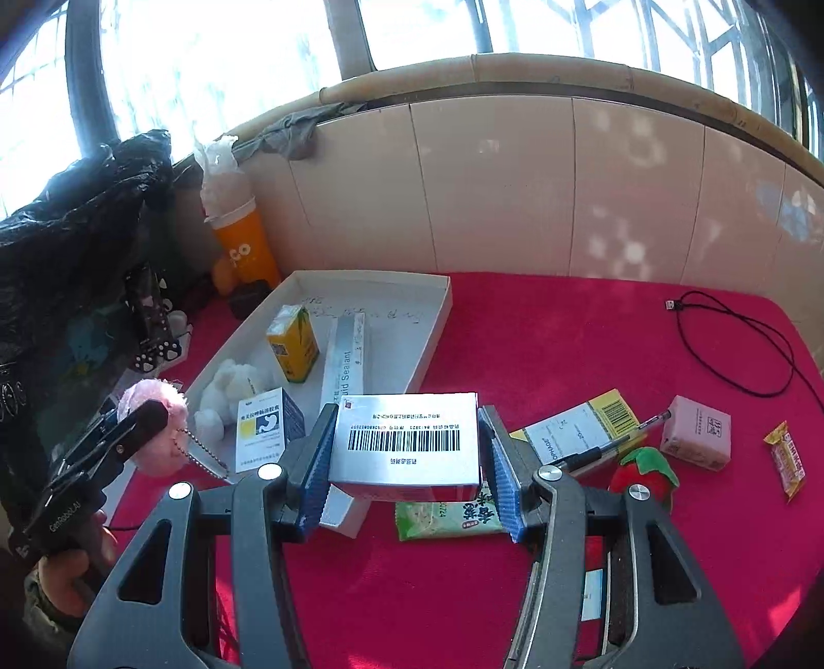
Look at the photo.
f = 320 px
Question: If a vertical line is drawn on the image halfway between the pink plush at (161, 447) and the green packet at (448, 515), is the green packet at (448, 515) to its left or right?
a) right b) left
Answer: a

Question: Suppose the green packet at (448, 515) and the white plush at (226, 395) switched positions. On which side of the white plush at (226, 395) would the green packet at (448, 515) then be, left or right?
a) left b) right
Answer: a

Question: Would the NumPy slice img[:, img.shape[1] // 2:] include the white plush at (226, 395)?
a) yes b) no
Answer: b

